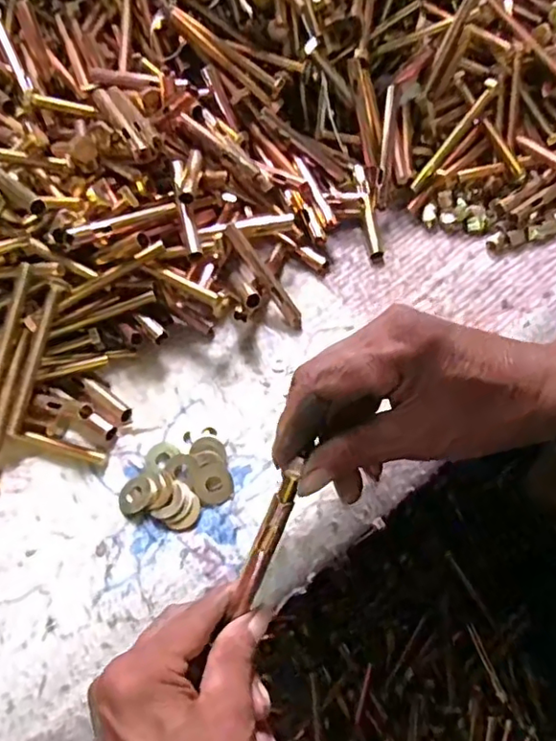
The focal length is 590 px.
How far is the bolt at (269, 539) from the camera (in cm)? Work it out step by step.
Endpoints: (302, 458), (231, 620)
Physical size ≈ 8.9 cm
Size in the image = sqrt((302 - 231)^2 + (620 - 458)^2) = 177 px
Depth = focal length * physical size / size in the image = 590 * 8.9 / 177 = 29.7 cm
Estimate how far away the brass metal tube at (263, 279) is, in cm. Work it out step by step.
Endpoints: (228, 224), (301, 328)
Physical size ≈ 9.4 cm
Size in the image = sqrt((301 - 228)^2 + (328 - 224)^2) = 127 px
Depth = focal length * physical size / size in the image = 590 * 9.4 / 127 = 43.7 cm
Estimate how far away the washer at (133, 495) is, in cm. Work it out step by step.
Endpoints: (135, 477), (135, 515)
Physical size ≈ 2.4 cm
Size in the image = 515 - 477 = 38 px
Depth = focal length * physical size / size in the image = 590 * 2.4 / 38 = 37.3 cm
